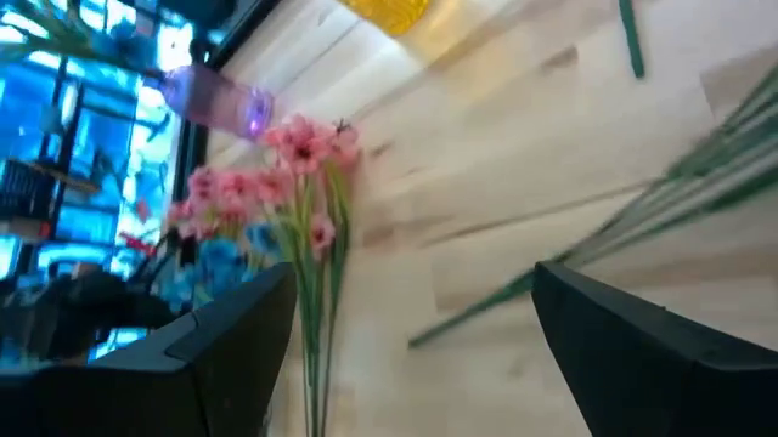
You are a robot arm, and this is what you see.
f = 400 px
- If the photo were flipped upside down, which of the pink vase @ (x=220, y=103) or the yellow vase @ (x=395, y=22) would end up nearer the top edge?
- the pink vase
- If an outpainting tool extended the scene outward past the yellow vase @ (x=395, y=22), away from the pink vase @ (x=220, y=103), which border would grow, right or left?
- right
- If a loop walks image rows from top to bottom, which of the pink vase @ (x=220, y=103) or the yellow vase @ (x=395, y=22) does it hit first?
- the yellow vase
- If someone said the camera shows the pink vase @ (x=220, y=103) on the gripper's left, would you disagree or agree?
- agree
